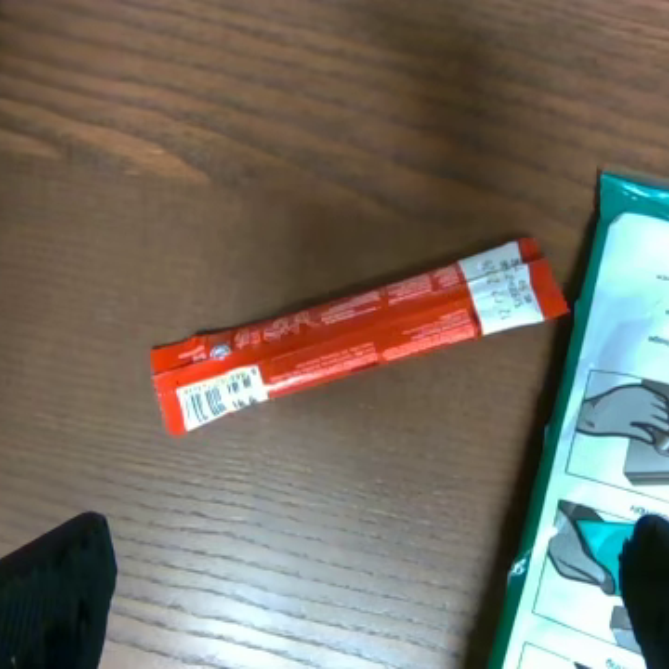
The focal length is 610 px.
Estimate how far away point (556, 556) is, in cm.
20.1
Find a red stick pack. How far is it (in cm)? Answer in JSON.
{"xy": [359, 331], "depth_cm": 22.9}
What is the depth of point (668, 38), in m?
0.252
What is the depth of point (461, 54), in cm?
24.9
